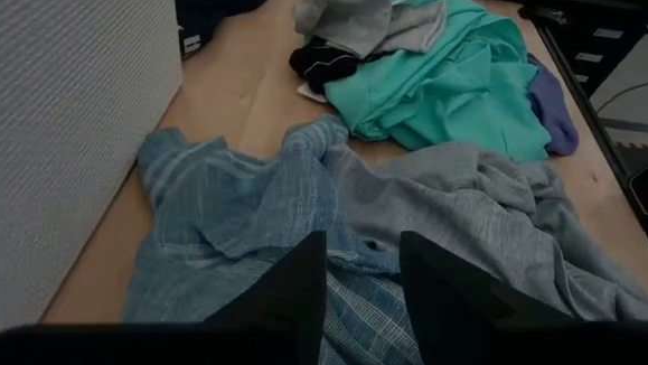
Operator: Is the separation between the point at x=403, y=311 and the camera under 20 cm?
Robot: Yes
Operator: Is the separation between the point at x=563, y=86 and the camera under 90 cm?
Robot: Yes
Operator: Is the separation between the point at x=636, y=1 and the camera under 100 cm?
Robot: Yes
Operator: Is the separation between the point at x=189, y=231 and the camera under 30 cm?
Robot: Yes
